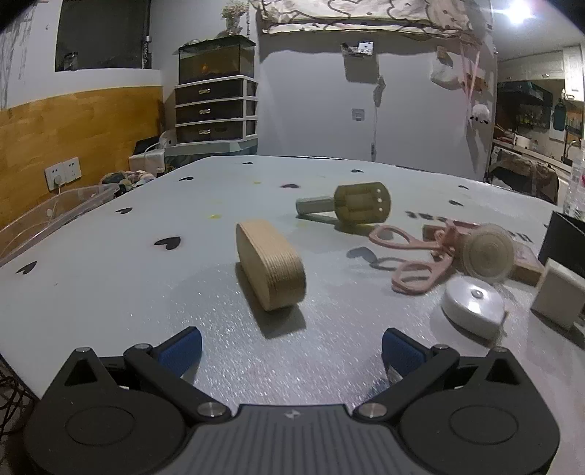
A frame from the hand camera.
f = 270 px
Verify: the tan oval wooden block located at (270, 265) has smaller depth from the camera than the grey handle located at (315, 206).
yes
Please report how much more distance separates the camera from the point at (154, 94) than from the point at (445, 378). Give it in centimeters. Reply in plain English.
My estimate is 100.4 centimeters.
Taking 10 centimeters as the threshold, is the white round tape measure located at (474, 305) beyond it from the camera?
yes
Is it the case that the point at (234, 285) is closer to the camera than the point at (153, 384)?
no
